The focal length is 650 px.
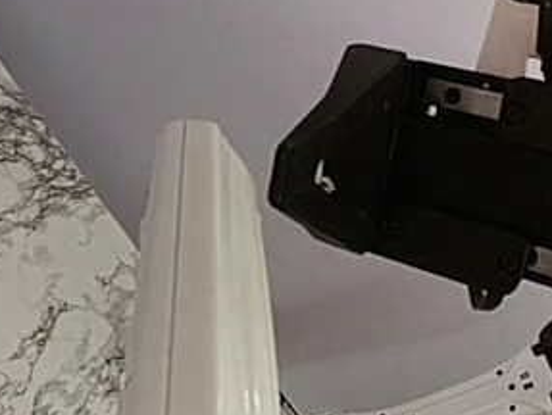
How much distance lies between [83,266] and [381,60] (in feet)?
1.623

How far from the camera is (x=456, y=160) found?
0.205 meters

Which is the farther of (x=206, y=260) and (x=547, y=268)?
(x=547, y=268)

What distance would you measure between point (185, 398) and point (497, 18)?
0.180 m

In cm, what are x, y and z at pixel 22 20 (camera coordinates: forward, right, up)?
(69.7, -29.4, 22.0)

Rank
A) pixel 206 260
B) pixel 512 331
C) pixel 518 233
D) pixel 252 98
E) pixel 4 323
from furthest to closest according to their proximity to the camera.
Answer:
1. pixel 512 331
2. pixel 252 98
3. pixel 4 323
4. pixel 518 233
5. pixel 206 260

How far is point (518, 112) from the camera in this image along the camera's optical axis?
0.617 feet

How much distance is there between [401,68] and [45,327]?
0.437m

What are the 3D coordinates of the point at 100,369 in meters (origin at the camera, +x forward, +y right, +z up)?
(0.566, -0.158, -0.150)

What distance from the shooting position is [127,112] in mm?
716

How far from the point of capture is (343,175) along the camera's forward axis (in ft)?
0.645

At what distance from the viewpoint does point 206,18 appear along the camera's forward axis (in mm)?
666

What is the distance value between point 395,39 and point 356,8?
0.164 feet

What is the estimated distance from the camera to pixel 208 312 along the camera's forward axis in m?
0.090

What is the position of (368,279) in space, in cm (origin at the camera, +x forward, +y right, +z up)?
(75.1, 10.8, -8.4)

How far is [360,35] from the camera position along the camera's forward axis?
647 millimetres

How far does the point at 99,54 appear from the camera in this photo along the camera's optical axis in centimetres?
69.7

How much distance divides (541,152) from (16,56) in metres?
0.670

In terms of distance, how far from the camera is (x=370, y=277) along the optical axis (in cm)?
75.0

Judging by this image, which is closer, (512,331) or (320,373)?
(512,331)

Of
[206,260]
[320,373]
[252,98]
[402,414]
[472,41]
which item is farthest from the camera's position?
[320,373]

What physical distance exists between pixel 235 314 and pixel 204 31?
2.009ft

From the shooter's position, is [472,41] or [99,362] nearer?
[99,362]
